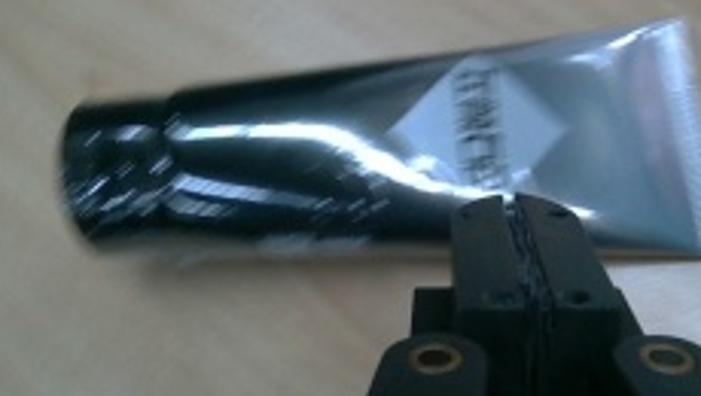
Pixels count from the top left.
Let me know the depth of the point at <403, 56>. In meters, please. The camera is 0.185 m from the point at <403, 56>.
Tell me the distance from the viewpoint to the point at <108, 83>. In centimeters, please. I'd say 20.9 cm.
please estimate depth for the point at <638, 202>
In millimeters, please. It's roughly 146 mm from the lens.
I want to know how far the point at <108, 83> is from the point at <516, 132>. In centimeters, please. Best guess: 12.6 cm.
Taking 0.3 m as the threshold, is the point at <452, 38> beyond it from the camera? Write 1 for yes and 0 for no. 0
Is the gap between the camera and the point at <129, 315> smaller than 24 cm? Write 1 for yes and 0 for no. 1
